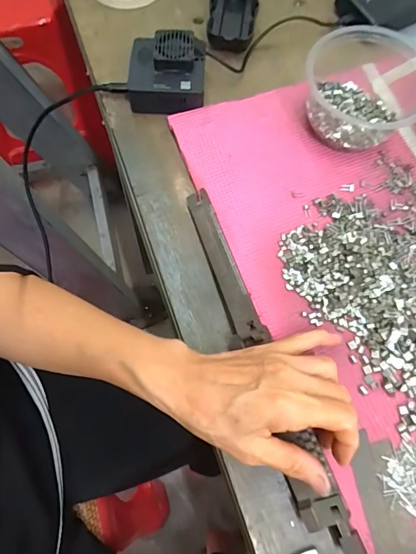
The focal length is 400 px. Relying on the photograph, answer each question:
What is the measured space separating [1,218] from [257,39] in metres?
0.44

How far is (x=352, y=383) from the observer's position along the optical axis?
0.33 meters

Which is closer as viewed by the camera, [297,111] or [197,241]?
[197,241]

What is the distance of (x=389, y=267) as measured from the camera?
35.9 centimetres

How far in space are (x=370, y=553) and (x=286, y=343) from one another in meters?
0.16

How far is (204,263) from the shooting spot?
0.37 m

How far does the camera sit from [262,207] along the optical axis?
15.12 inches

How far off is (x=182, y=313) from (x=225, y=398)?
110 millimetres

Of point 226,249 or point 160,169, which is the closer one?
point 226,249

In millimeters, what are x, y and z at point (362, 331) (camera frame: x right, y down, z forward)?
(130, 47, 343)

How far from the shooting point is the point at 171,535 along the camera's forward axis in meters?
0.89

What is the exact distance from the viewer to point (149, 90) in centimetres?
39.8

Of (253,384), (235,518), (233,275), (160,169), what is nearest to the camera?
(253,384)

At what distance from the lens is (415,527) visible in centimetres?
29.7

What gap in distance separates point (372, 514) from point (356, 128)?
0.33 metres

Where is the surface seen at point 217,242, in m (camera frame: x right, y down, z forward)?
(0.007, -0.031, 0.360)

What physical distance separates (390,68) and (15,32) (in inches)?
31.15

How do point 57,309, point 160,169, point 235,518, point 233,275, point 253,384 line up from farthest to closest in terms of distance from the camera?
point 235,518
point 160,169
point 233,275
point 57,309
point 253,384

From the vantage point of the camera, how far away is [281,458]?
0.27m

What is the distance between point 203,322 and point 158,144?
196mm

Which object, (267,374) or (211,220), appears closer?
(267,374)

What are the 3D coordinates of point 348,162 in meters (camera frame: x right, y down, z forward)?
(0.139, -0.113, 0.405)

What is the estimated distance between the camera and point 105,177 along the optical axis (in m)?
1.12
